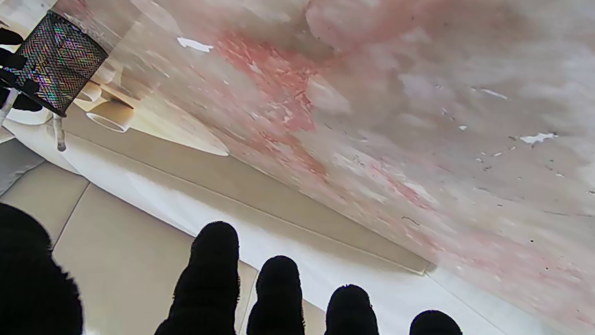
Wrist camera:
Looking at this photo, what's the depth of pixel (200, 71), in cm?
31.0
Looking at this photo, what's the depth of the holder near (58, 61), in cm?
42.8
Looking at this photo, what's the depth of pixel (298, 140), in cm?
33.6
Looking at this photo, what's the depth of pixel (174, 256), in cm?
58.3
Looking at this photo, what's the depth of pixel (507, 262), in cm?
33.1
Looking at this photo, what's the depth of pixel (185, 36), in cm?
25.6
